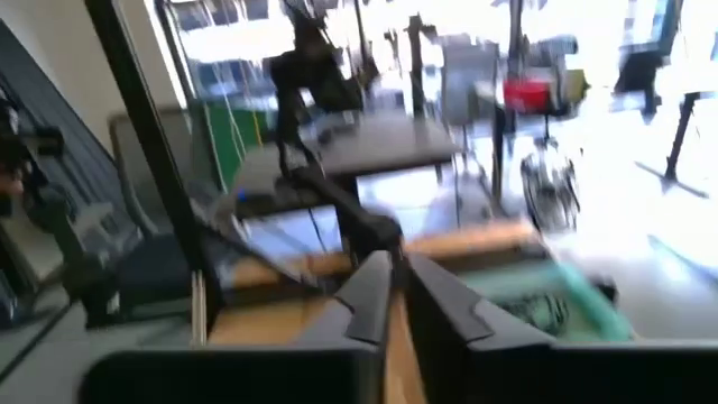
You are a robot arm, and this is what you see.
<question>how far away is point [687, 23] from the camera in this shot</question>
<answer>3.310 m</answer>
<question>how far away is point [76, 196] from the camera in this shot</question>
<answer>2.509 m</answer>
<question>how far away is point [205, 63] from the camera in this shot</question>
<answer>3.356 m</answer>
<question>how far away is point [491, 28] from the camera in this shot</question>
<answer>3.340 m</answer>
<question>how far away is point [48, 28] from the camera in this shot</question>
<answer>2.635 m</answer>
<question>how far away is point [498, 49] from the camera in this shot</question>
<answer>3.333 m</answer>
